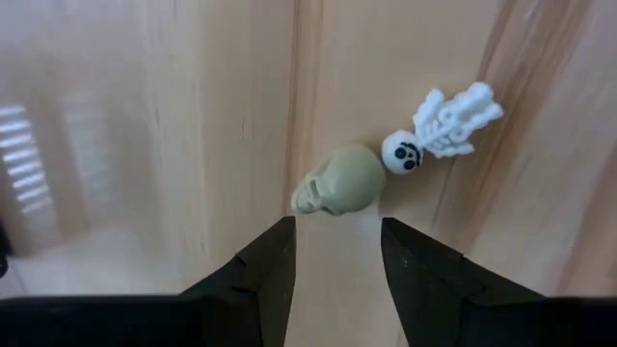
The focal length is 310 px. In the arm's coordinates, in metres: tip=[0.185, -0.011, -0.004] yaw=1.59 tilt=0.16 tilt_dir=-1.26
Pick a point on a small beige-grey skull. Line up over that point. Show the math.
Small beige-grey skull: pixel (339, 188)
Spot straight below the gripper: (342, 215)
Error right in the image ≈ 0.000 m
Error up in the image ≈ 0.020 m
Image right, in the arm's axes = (cos(yaw), sin(yaw)) = (cos(1.59), sin(1.59)) = (-0.019, 1.000)
Image up, in the arm's axes = (-sin(yaw), cos(yaw)) = (-1.000, -0.019)
Move = error right · image right + error up · image up = 0.000 · (-0.019, 1.000) + 0.020 · (-1.000, -0.019) = (-0.020, 0.000) m
New position = tip + move = (0.185, -0.011) + (-0.020, 0.000) = (0.165, -0.011) m
Distance to move = √((-0.020)² + 0.000²) = 0.02000 m
Lined up before the move (within 0.02 m)? 0.02000 ≥ 0.02, so no
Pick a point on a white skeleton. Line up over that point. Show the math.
White skeleton: pixel (446, 119)
Spot straight below the gripper: (342, 215)
Error right in the image ≈ 0.030 m
Error up in the image ≈ 0.040 m
Image right, in the arm's axes = (cos(yaw), sin(yaw)) = (cos(1.59), sin(1.59)) = (-0.019, 1.000)
Image up, in the arm's axes = (-sin(yaw), cos(yaw)) = (-1.000, -0.019)
Move = error right · image right + error up · image up = 0.030 · (-0.019, 1.000) + 0.040 · (-1.000, -0.019) = (-0.041, 0.029) m
New position = tip + move = (0.185, -0.011) + (-0.041, 0.029) = (0.144, 0.018) m
Distance to move = √((-0.041)² + 0.029²) = 0.050 m
Lined up before the move (within 0.02 m)? 0.050 ≥ 0.02, so no
